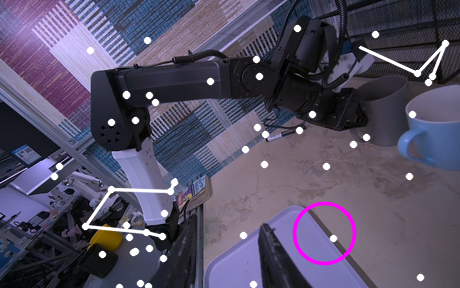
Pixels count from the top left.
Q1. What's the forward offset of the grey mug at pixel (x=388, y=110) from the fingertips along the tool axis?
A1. 0.227 m

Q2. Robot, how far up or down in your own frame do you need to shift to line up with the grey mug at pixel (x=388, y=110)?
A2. 0.002 m up

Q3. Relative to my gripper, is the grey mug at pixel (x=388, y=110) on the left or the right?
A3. right

